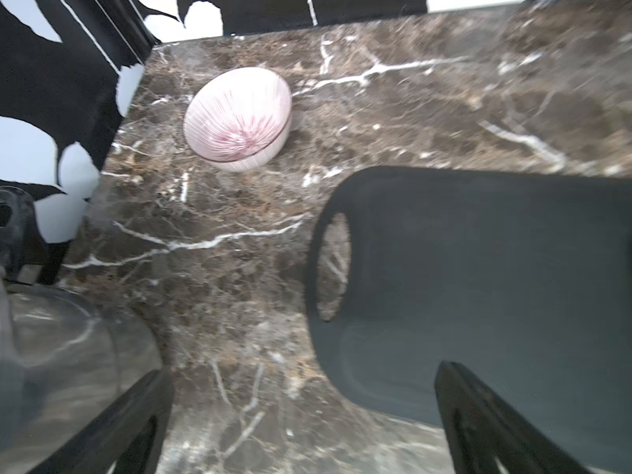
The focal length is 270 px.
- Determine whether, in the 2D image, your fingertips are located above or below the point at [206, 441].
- Above.
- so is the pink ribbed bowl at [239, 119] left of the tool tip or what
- Yep.
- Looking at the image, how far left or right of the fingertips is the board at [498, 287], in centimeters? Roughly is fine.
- Right by 17 cm.
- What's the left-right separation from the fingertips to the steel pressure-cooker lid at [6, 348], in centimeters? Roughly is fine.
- Left by 15 cm.
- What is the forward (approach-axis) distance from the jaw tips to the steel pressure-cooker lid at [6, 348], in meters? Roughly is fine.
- 0.03 m.
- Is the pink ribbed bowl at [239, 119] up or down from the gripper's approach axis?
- Up.
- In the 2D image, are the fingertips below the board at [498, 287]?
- Yep.
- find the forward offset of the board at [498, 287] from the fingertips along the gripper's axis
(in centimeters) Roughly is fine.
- 12 cm.
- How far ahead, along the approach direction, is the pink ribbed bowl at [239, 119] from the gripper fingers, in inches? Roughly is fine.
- 11 in.
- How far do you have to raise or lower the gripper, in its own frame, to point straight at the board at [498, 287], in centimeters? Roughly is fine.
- Down by 5 cm.
